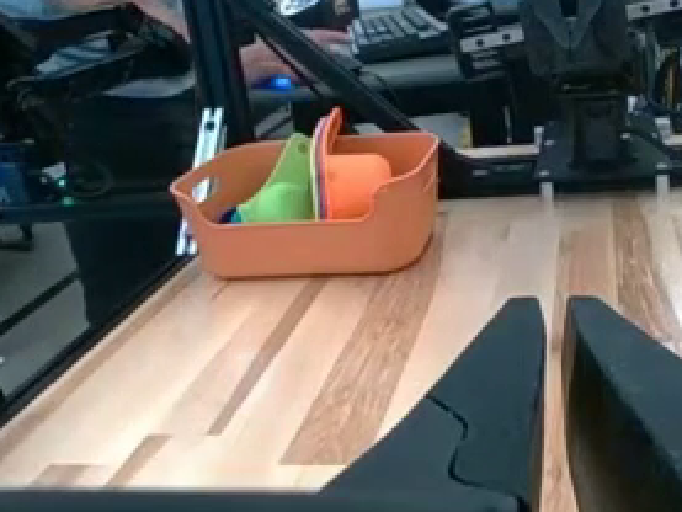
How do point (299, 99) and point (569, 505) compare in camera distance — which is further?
point (299, 99)

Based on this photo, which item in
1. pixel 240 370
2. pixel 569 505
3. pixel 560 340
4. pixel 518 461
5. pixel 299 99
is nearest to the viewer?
pixel 518 461

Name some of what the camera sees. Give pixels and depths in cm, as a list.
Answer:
- basket [308,230]: 62.3 cm

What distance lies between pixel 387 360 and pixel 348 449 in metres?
0.089

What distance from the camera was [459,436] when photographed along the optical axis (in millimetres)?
68

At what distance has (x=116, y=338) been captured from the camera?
0.607 m

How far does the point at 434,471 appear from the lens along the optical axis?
0.206 ft

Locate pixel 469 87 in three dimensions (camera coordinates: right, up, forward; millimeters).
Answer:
(177, 232, 1083)

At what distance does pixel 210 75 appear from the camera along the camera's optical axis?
31.33 inches

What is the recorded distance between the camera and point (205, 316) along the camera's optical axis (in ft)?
2.010

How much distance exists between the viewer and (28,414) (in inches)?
20.69

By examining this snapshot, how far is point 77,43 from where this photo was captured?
0.871 metres

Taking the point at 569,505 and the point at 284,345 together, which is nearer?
the point at 569,505

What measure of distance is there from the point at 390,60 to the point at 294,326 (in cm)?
72.6

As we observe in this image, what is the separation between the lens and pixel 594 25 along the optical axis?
1.735 feet

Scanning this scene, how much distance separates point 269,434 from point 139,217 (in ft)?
1.594

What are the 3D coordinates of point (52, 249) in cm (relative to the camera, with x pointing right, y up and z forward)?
(-115.0, 3.5, 353.8)

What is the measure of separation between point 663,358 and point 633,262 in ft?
1.708
